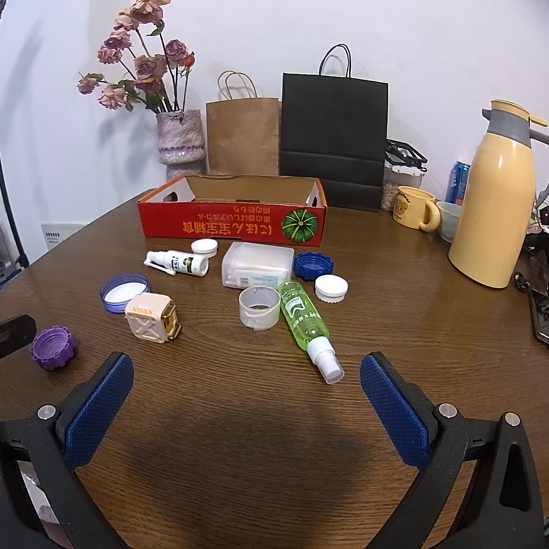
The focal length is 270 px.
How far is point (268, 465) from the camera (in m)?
0.16
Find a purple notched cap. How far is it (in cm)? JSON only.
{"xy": [53, 347], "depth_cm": 23.5}
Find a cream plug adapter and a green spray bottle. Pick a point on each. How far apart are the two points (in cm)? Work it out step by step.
Cream plug adapter: at (153, 317), depth ~ 24.3 cm
Green spray bottle: at (306, 325), depth ~ 24.5 cm
Offset across the image ~ 14.3 cm
Depth offset = 24.5 - 24.3 = 0.2 cm
Straight-line distance = sqrt(offset across the image**2 + depth offset**2) = sqrt(14.3**2 + 0.2**2) = 14.3 cm
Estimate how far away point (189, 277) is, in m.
0.37
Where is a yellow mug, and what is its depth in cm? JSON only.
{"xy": [414, 207], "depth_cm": 50.2}
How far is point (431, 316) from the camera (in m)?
0.28
